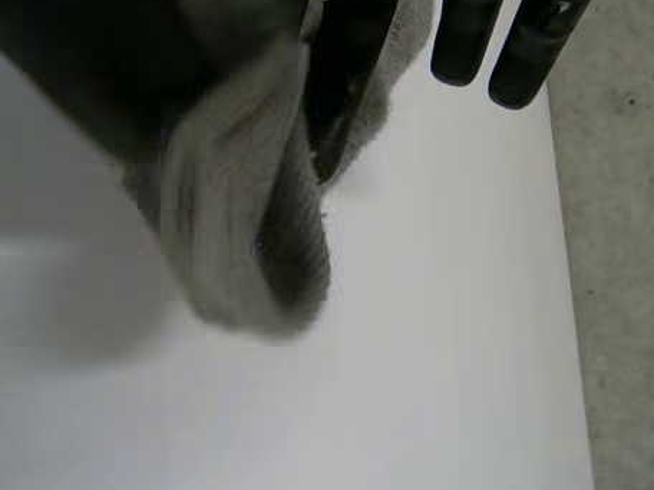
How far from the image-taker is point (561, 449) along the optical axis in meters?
0.520

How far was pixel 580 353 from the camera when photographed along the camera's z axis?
609 mm

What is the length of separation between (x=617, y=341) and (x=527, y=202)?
0.189m

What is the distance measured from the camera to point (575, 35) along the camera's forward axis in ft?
1.973

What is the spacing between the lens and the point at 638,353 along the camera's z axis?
580 millimetres

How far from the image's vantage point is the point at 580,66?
601 millimetres

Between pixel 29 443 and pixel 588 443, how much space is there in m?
0.593

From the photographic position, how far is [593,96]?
595 millimetres

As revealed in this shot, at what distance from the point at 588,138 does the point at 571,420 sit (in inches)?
11.22

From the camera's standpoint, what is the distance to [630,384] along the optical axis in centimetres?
58.5

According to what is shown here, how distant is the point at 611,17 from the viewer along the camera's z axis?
582 millimetres

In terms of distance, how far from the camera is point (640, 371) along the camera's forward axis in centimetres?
58.0

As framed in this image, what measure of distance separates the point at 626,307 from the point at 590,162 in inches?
5.96

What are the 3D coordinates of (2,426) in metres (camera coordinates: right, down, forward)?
(-0.088, 0.049, 0.148)

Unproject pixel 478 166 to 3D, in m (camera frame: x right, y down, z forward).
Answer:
(0.115, -0.060, 0.437)

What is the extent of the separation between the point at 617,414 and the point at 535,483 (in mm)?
192

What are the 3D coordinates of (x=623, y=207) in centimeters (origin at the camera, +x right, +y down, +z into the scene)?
(29.7, -3.9, 58.3)
